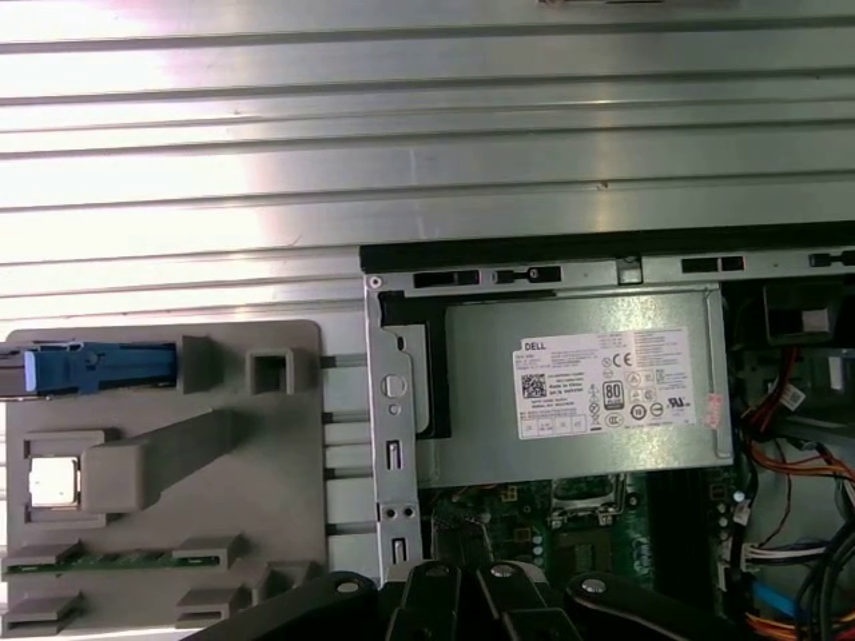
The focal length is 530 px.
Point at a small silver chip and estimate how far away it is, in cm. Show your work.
Pixel: (51, 474)
Endpoints: (53, 457), (53, 506)
Size in pixels = 506 - 457 = 49 px
Physical size: about 3.3 cm
Distance = focal length * physical size / size in pixels = 530 * 3.3 / 49 = 35.7 cm
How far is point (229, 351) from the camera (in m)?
0.370
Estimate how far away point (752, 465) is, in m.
0.354
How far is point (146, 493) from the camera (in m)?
0.231
